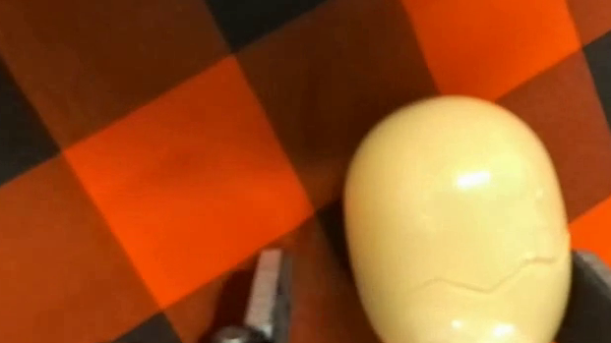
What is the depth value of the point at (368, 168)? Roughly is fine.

140 mm

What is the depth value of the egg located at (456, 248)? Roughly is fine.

132 mm

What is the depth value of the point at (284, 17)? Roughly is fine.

158 mm

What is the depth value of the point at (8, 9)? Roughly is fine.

138 mm

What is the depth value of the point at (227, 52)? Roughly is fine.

154 mm

